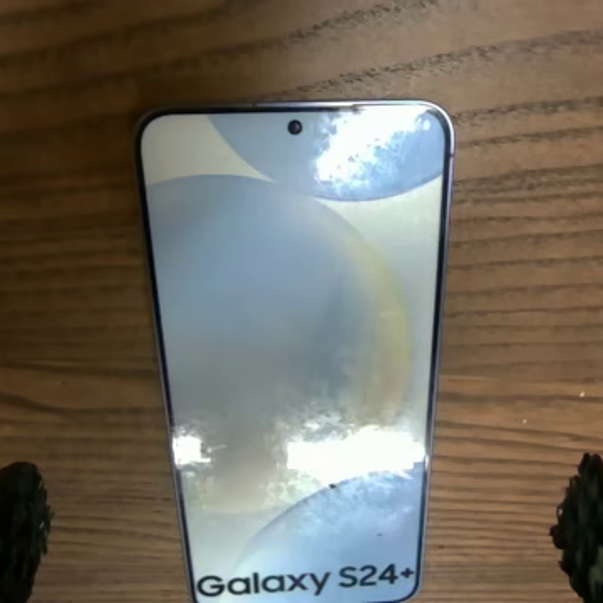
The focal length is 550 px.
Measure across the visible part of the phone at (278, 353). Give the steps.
Real size ≈ 7.9 cm
Edges: (159, 356), (437, 350)
Apparent size = √((437 − 159)² + (356 − 350)²) = 278 px
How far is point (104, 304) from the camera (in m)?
0.146
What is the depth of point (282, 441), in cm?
16.5
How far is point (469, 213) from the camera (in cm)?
14.6
